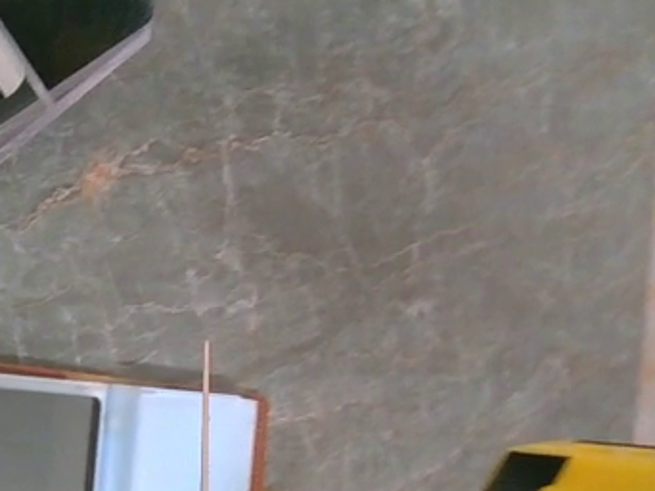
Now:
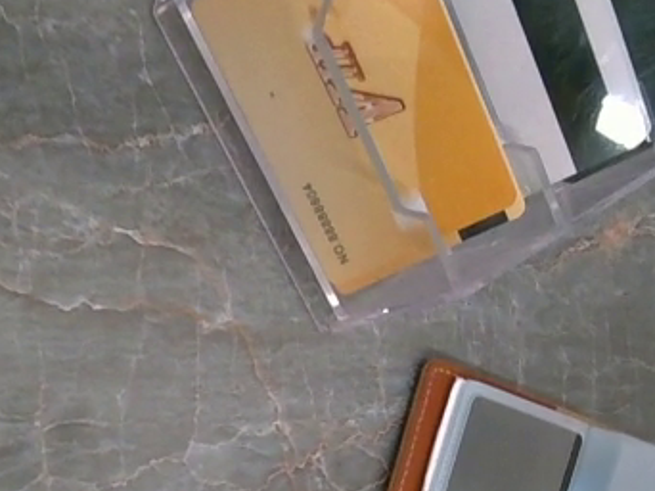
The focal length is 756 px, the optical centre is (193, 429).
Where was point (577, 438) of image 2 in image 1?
[94, 402]
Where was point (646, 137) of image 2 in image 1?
[22, 82]
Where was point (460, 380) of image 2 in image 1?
out of view
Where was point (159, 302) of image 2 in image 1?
out of view
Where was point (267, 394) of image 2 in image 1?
out of view
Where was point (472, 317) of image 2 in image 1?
out of view
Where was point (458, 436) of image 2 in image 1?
out of view
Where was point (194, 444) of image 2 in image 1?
out of view
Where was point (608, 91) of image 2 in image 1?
out of view
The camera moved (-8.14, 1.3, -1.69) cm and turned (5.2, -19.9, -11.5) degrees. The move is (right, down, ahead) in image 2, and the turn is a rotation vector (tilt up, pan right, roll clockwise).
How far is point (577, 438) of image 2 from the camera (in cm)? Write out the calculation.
In image 1: (94, 402)
Lens distortion: small
Without the rotation = (94, 402) rotated by (-5.2, 19.9, 11.5) degrees = (359, 478)
Parallax in x = 359 − 577 = -218 px
Pixels from centre = 359 − 193 = 166 px
Depth = (focal length × move right − pixels from centre × move ahead) ÷ parallax = (756 × (-8.14) − 166 × (-1.69)) ÷ (-218) = (-6153.84 − (-280.54)) ÷ (-218) = -5873.3 ÷ (-218) = 26.9 cm
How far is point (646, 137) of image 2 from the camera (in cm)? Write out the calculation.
In image 1: (22, 82)
Lens distortion: small
Without the rotation = (22, 82) rotated by (-5.2, 19.9, 11.5) degrees = (351, 163)
Parallax in x = 351 − 646 = -295 px
Pixels from centre = 351 − 193 = 158 px
Depth = (focal length × move right − pixels from centre × move ahead) ÷ parallax = (756 × (-8.14) − 158 × (-1.69)) ÷ (-295) = (-6153.84 − (-267.02)) ÷ (-295) = -5886.82 ÷ (-295) = 20.0 cm
